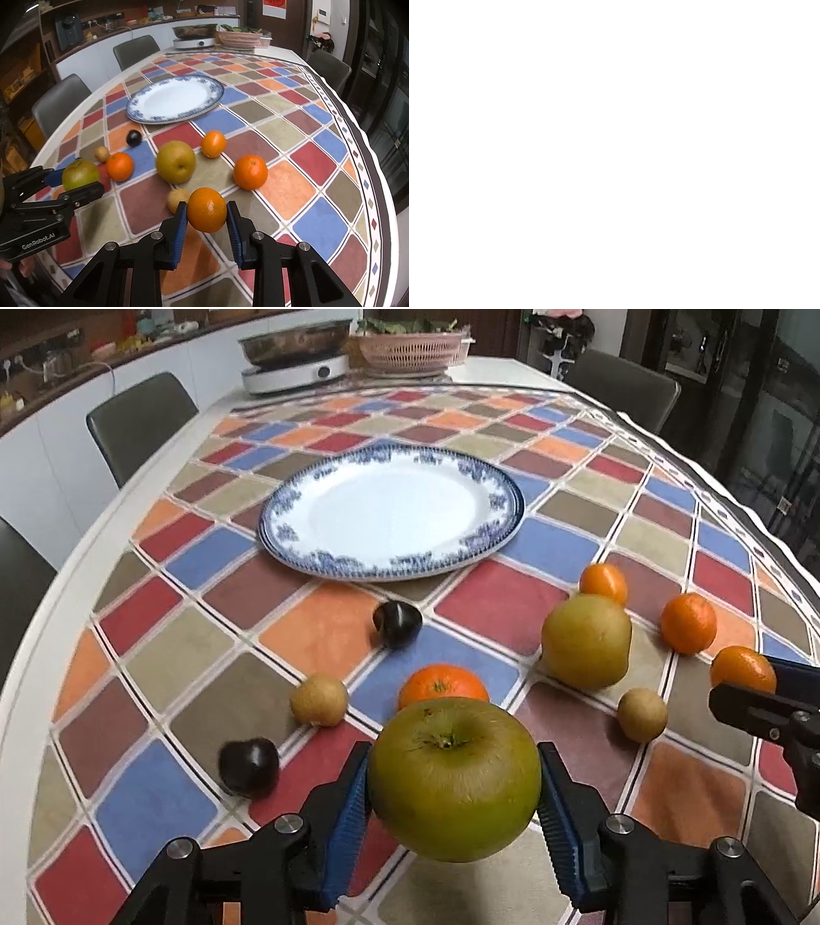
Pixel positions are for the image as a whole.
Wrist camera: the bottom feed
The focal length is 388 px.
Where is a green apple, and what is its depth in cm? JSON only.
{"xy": [455, 778], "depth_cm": 8.8}
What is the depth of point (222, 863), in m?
0.06
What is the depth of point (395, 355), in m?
0.60
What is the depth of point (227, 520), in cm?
29.8
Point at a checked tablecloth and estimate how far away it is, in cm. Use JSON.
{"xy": [678, 790], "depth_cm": 16.5}
